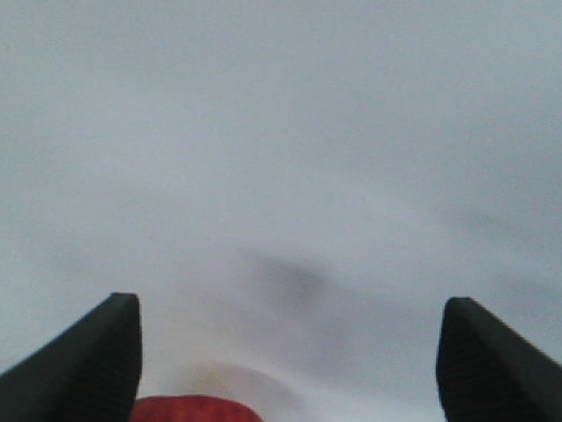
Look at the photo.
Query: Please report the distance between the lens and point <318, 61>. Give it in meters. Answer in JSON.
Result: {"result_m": 0.161}
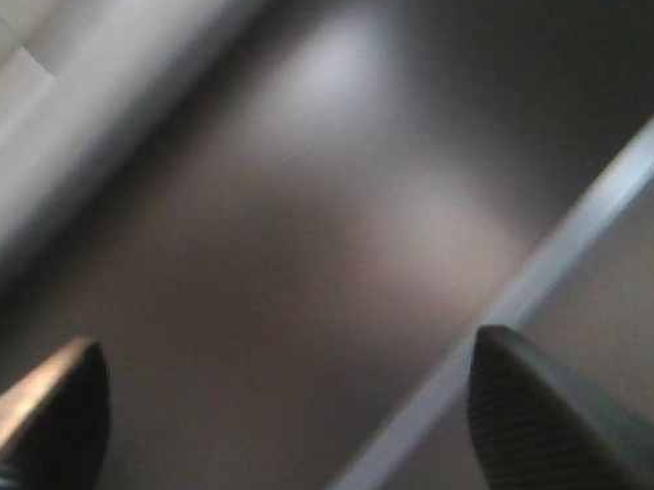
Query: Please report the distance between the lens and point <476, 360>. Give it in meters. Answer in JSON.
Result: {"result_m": 0.121}
